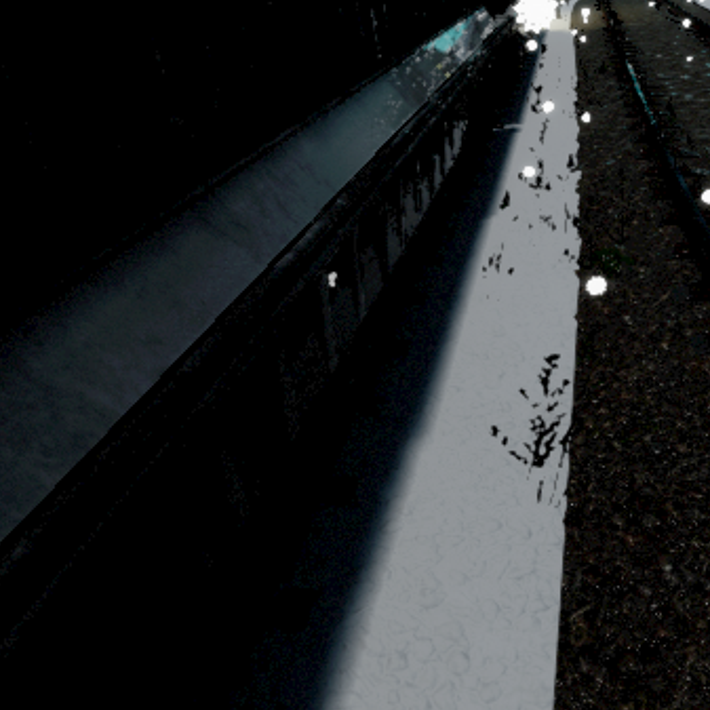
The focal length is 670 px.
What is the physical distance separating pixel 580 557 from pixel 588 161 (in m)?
6.24

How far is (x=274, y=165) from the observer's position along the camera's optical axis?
8.03ft

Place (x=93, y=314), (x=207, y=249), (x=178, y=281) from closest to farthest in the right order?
1. (x=93, y=314)
2. (x=178, y=281)
3. (x=207, y=249)

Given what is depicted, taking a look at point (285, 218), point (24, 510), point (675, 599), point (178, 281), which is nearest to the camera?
point (24, 510)

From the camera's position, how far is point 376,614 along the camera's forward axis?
8.81 ft

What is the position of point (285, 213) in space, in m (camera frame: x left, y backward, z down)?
(0.22, -2.33, -0.47)

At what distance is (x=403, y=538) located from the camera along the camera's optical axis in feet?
9.93

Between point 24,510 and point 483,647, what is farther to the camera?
point 483,647

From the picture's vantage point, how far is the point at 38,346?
1.44 metres

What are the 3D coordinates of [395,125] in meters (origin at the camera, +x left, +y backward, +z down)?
(-0.22, -3.52, -1.19)

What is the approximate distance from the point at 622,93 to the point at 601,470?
9012 millimetres

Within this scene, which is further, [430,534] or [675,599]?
[430,534]

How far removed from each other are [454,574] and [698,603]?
982 mm

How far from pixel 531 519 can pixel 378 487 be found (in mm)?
753

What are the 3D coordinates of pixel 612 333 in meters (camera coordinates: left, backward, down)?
(-1.73, -4.32, -0.14)

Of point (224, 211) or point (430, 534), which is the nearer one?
point (224, 211)

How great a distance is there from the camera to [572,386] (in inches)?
155

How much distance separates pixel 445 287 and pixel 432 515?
2.42 meters

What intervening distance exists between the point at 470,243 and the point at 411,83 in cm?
197

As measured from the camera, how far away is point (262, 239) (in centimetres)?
216

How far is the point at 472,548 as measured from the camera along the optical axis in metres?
2.93

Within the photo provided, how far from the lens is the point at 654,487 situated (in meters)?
3.02

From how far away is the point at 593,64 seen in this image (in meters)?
13.7
